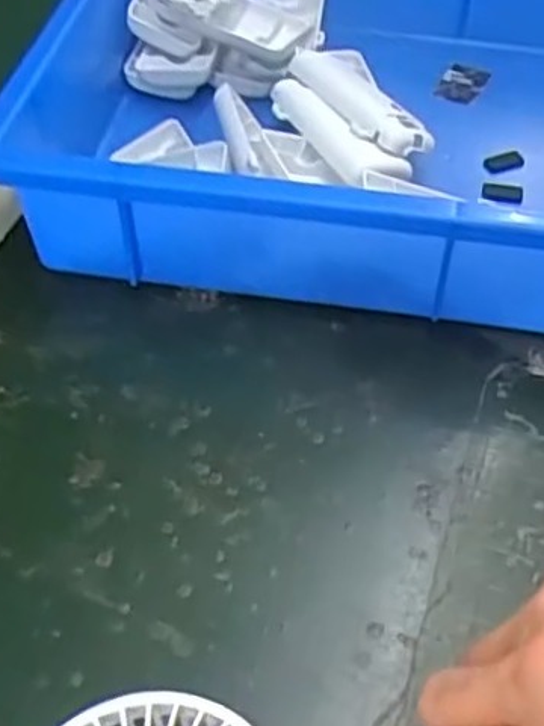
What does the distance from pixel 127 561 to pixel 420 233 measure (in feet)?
0.601

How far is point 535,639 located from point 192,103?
0.425 metres

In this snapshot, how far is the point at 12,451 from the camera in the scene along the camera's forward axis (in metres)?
0.400

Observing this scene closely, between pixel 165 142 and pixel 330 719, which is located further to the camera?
pixel 165 142

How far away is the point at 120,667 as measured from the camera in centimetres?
33.3

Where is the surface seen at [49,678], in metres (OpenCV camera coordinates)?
(-0.081, 0.115, 0.331)

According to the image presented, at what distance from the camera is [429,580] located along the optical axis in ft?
1.169

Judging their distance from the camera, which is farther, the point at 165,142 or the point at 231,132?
the point at 165,142

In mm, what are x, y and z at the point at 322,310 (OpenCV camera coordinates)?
(25, -26, 452)

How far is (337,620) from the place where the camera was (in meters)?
0.346

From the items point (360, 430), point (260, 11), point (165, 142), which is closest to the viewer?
point (360, 430)

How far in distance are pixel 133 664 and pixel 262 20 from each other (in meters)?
0.395

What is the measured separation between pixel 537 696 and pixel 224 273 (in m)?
0.275

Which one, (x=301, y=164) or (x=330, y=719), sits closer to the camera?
(x=330, y=719)

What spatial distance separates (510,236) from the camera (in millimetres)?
384

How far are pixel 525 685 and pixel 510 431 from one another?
7.65 inches

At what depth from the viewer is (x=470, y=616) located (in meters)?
0.347

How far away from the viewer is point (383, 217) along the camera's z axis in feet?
1.271

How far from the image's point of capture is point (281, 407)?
41.6 cm

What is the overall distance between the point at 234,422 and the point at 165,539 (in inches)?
2.60

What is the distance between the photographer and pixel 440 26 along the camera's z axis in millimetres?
613

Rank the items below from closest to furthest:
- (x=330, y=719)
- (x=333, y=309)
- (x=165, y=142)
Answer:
1. (x=330, y=719)
2. (x=333, y=309)
3. (x=165, y=142)

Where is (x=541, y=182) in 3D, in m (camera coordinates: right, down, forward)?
(0.161, -0.108, 0.542)
